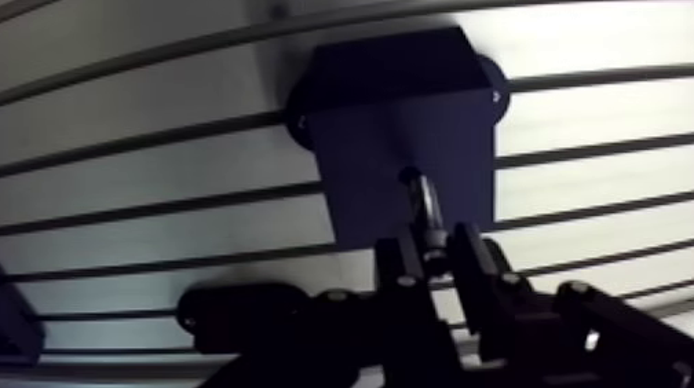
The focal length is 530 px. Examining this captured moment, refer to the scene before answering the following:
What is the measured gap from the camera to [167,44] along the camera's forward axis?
0.262 metres

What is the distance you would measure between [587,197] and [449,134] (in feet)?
0.527

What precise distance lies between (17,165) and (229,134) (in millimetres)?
159

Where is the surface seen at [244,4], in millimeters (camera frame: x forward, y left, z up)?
(243, 50, 93)

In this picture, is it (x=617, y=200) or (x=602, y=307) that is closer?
(x=602, y=307)

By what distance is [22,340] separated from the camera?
0.383 m

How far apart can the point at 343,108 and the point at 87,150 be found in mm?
189

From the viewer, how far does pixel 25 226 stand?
0.340 meters

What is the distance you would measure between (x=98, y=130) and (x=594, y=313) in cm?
27.4

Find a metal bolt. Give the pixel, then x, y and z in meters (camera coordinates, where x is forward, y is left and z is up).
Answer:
(419, 201), at (0.197, -0.027, -0.003)

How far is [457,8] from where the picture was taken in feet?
0.816

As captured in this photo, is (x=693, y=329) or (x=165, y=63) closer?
(x=165, y=63)

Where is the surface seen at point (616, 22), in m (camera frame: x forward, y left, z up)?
(0.245, -0.144, 0.091)

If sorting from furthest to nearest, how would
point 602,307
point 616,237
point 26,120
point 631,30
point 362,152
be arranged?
point 616,237 → point 26,120 → point 631,30 → point 362,152 → point 602,307

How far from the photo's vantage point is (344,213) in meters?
0.232

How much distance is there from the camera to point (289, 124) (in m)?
0.277

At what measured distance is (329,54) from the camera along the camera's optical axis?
0.244 m

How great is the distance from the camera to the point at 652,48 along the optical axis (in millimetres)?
253

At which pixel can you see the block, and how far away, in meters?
(380, 121), 0.206 meters
